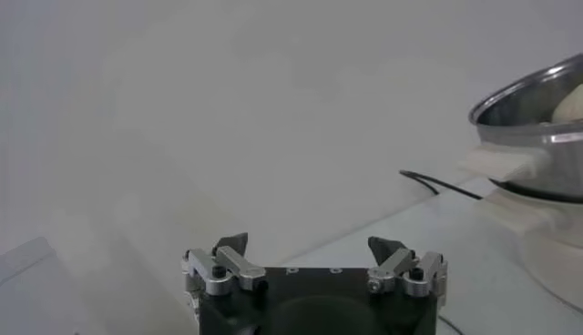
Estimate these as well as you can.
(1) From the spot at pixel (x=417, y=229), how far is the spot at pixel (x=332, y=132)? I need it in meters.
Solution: It comes to 0.265 meters.
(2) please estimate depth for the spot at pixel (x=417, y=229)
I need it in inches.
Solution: Roughly 23.9 inches.
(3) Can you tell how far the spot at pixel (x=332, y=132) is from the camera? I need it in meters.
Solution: 0.644 meters or so.
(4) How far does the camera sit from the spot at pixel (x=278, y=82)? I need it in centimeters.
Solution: Around 61.1 centimeters.
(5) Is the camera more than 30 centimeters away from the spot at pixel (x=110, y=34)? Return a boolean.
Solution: True
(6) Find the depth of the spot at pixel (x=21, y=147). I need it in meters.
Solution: 0.581 meters, roughly.
